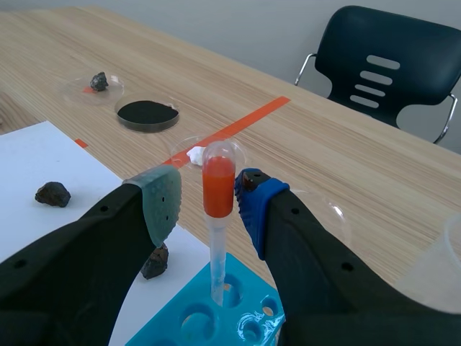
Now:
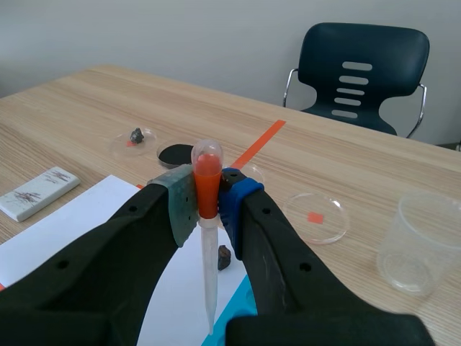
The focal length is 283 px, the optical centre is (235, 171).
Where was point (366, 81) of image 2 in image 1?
[389, 81]
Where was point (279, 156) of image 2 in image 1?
[273, 138]
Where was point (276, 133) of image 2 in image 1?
[276, 111]
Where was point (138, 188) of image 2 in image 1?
[76, 144]
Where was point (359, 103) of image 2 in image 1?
[376, 105]
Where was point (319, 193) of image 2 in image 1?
[316, 193]
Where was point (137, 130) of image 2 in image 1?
[101, 74]
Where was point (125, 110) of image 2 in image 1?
[99, 54]
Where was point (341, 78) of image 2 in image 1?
[362, 74]
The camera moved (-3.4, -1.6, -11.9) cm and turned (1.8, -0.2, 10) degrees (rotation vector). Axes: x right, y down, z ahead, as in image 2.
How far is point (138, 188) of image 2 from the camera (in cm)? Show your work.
Match in image 1: (76, 144)
Lens distortion: small
Corrected for the turn = (76, 144) rotated by (-1.8, 0.2, -10) degrees = (76, 181)
Parallax in x = 76 − 138 = -62 px
Pixels from centre = 76 − 235 = -159 px
Depth = (focal length × move right − pixels from centre × move ahead) / parallax = (283 × (-3.4) − (-159) × (-11.9)) / (-62) = (-962.2 − 1892.1) / (-62) = -2854.3 / (-62) = 46.0 cm
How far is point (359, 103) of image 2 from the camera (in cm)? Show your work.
Match in image 1: (376, 105)
Lens distortion: small
Corrected for the turn = (376, 105) rotated by (-1.8, 0.2, -10) degrees = (363, 91)
Parallax in y = 91 − 103 = -12 px
Pixels from centre = 91 − 171 = -80 px
Depth = (focal length × move down − pixels from centre × move ahead) / parallax = (283 × (-1.6) − (-80) × (-11.9)) / (-12) = (-452.8 − 952) / (-12) = -1404.8 / (-12) = 117.1 cm
